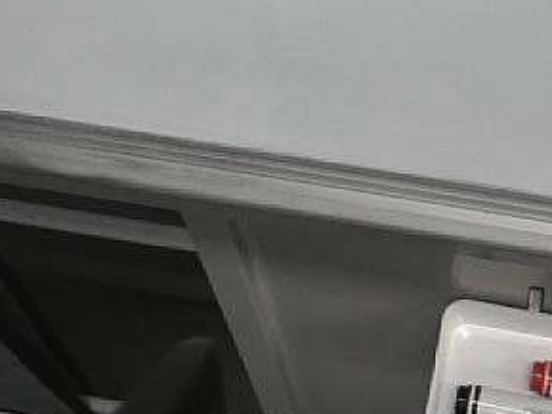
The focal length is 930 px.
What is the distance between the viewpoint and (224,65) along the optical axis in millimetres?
287

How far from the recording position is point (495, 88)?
0.262 metres

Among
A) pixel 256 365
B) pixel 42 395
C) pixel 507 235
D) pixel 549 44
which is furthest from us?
pixel 42 395

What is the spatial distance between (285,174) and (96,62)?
6.8 cm

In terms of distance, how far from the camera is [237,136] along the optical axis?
297 millimetres

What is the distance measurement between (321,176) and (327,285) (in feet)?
0.473

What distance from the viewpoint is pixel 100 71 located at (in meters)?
0.302

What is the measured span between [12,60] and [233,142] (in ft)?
0.246

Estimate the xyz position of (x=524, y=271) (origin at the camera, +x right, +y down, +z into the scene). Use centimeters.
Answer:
(10.2, 2.7, 37.8)

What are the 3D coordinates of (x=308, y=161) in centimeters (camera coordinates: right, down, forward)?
(1.0, -1.4, 29.2)

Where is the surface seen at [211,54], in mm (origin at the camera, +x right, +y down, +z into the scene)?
(-20, -46, 287)

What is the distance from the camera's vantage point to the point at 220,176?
0.302m

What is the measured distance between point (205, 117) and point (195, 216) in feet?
0.327

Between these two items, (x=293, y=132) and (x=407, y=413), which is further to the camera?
(x=407, y=413)

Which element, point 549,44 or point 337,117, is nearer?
point 549,44

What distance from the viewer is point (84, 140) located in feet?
1.029

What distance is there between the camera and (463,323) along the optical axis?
0.410 meters

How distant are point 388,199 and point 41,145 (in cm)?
11.5

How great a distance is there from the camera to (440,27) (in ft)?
0.849

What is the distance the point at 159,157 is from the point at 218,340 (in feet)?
0.778

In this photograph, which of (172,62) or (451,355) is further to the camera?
(451,355)

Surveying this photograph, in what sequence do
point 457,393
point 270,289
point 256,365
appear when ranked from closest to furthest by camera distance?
point 457,393, point 270,289, point 256,365

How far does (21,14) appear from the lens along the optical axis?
0.988 feet
